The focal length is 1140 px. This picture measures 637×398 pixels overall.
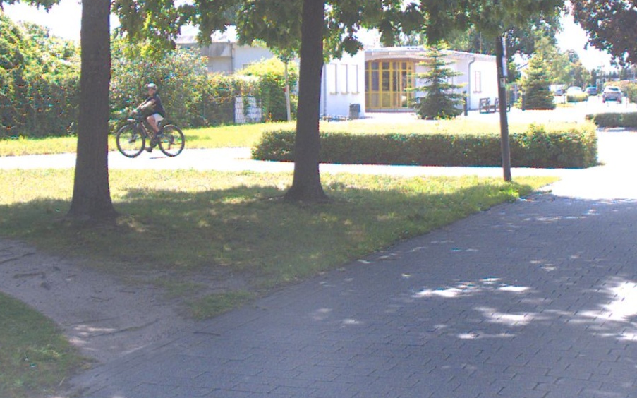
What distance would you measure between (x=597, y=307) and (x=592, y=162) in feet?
52.4

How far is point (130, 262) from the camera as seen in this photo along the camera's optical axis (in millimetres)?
10830

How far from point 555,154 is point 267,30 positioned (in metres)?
9.59

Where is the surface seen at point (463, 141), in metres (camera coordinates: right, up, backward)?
(2.99, 1.12, -23.41)

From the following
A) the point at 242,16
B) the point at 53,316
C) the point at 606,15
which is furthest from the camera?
the point at 606,15

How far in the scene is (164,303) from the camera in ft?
29.2

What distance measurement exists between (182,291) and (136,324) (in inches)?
47.8

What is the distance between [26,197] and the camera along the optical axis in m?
16.3

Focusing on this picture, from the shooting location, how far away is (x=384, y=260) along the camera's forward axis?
11.0 m

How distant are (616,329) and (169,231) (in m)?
6.01

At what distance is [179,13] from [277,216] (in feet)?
17.5

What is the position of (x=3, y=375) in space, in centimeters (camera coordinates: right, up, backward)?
(-181, -96, -658)

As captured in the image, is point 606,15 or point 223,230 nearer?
point 223,230

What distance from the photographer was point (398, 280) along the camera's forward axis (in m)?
9.76

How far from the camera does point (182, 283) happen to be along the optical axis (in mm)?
9720

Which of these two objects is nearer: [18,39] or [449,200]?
[449,200]

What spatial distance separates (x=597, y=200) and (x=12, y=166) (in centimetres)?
1100

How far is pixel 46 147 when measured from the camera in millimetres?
26980

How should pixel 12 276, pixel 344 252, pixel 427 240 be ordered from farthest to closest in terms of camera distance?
pixel 427 240, pixel 344 252, pixel 12 276

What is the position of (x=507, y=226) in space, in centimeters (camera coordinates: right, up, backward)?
(220, -31, -1336)

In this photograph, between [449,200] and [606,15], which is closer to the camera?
[449,200]

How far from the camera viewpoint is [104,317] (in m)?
8.57

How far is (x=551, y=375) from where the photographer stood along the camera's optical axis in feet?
21.6
